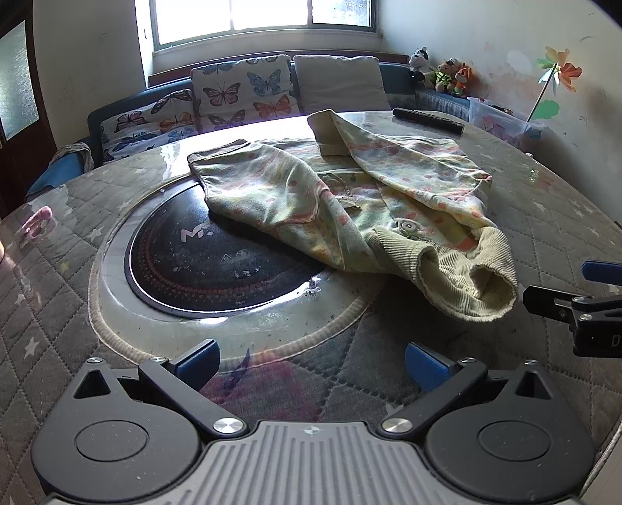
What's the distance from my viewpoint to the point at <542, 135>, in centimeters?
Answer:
111.8cm
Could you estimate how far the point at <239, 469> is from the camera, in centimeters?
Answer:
4.6cm
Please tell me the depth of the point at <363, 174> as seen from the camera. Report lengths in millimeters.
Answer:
323mm
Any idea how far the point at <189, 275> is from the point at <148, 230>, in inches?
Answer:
4.1in
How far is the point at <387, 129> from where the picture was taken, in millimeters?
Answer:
492mm
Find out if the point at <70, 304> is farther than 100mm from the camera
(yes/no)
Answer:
Yes
